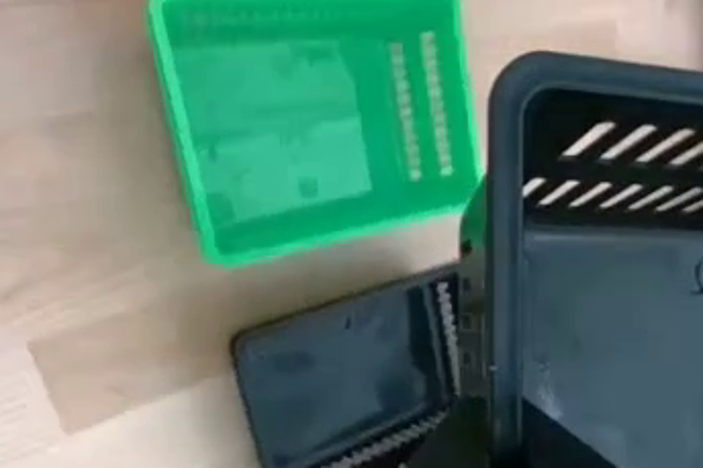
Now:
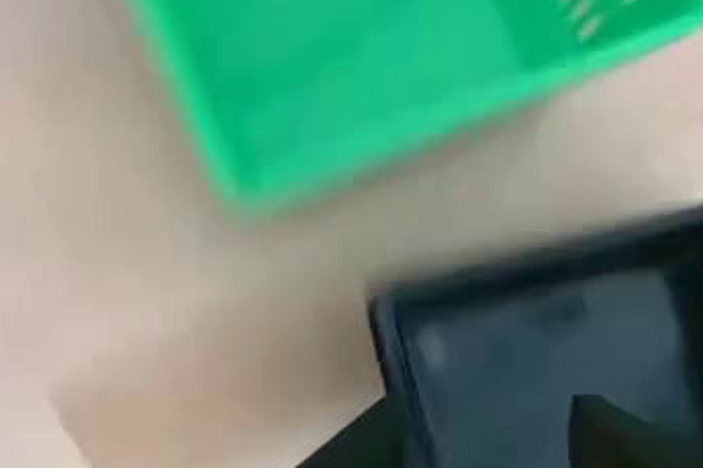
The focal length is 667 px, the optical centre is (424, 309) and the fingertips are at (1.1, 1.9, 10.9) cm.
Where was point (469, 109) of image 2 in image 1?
[346, 235]
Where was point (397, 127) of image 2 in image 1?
[308, 242]
